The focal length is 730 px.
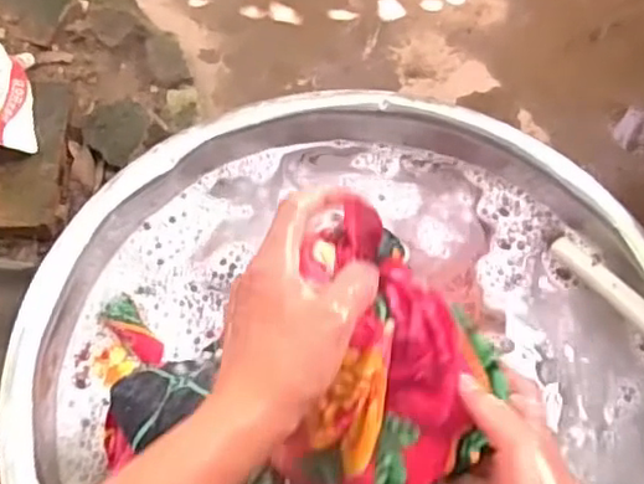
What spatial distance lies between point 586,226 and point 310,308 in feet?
1.749

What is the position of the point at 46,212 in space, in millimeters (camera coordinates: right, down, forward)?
(-332, -40, 898)

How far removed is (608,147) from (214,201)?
604 millimetres

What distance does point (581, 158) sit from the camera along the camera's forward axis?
1.056 m

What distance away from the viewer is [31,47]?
1.027m

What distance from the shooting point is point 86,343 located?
725mm

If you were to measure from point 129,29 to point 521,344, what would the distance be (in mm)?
716

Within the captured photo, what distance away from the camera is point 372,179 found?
857mm

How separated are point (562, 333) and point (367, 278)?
1.421ft

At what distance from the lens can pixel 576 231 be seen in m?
0.832

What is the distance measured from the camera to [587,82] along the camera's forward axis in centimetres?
114.1

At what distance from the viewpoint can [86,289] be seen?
0.737 meters

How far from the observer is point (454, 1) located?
1.217 m

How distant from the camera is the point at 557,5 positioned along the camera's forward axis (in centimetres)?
120.9

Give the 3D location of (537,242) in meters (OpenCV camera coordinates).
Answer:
(0.243, -0.003, 0.825)

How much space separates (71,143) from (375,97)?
0.400m

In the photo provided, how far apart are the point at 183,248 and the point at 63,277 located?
128mm

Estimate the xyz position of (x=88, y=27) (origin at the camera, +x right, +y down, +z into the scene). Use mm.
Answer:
(-346, -321, 1068)
